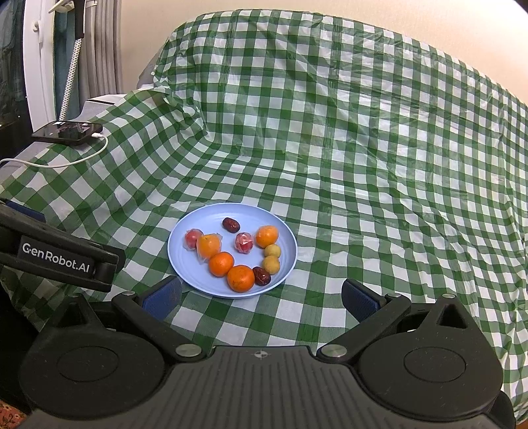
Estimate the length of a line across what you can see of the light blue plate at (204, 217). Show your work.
Actual size ≈ 20.0 cm
Edges: (168, 238), (296, 262)
Apparent size = sqrt((296 - 168)^2 + (262 - 238)^2) = 130 px
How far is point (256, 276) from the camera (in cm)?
34.0
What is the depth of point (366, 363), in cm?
4.9
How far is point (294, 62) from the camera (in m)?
0.564
